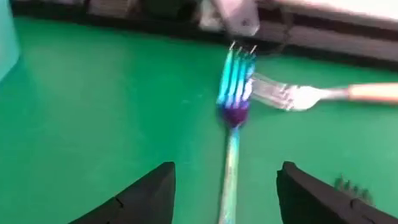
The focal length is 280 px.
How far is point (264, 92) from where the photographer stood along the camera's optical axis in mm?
233

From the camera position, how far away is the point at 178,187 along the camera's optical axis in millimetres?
172

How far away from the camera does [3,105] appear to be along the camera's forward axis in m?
0.193

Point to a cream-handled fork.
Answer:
(386, 93)

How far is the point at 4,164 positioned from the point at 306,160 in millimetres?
198

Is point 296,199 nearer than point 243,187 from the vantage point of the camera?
Yes

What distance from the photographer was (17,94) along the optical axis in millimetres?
201

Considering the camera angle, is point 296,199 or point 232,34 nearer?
point 296,199

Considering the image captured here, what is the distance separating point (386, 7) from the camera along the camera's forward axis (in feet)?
1.101

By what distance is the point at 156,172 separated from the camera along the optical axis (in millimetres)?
92

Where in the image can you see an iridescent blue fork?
(230, 135)

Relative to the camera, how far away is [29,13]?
25.1cm

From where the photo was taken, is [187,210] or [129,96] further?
[129,96]

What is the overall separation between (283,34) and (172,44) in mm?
108

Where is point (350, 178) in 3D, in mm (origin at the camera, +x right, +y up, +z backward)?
(108, -48, -196)

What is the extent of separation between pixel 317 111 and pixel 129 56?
6.50 inches

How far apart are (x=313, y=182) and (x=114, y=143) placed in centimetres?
13.6

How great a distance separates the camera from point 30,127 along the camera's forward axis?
0.185 metres

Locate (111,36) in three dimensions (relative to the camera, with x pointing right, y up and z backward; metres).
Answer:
(-0.079, 0.068, -0.255)
